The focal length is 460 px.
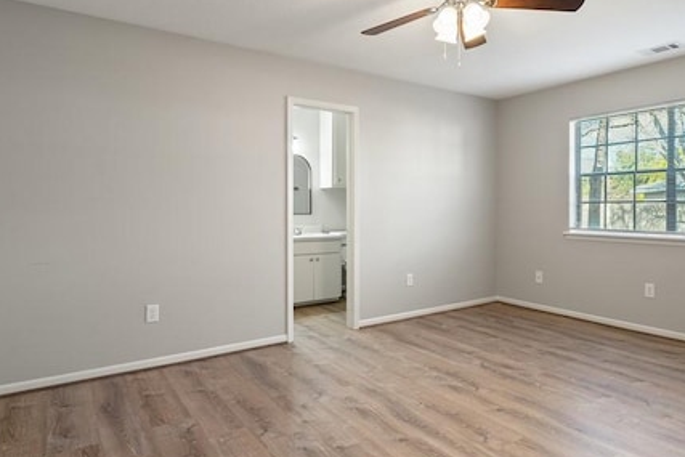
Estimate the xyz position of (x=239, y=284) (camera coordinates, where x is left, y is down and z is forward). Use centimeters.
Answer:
(82, 44, 383)

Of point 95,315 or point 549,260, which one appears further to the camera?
point 549,260

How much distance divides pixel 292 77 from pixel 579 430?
3.30 m

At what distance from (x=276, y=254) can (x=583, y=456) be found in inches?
103

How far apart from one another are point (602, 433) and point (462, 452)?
0.79 metres

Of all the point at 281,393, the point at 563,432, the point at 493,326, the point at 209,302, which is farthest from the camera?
the point at 493,326

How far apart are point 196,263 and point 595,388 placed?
9.58ft

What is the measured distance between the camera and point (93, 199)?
3230mm

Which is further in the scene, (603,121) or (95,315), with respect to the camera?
(603,121)

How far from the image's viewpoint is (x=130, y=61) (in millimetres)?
3309

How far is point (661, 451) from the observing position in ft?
7.17

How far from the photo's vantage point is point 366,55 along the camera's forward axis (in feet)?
12.6

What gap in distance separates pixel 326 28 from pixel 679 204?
3.41 metres

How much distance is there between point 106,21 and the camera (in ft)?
10.6

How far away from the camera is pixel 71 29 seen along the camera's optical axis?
3.11 metres

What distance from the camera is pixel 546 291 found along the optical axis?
4991mm

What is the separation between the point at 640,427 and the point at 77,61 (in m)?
4.04

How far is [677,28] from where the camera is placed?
122 inches

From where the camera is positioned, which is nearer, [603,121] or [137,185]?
[137,185]

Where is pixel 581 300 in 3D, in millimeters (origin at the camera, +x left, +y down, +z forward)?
(-2459, 734, 4651)

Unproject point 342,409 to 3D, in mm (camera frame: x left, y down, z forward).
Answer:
(-9, 1040, 2736)

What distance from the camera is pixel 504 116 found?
5.39 meters

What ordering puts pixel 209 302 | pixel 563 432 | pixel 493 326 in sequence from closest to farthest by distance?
pixel 563 432
pixel 209 302
pixel 493 326
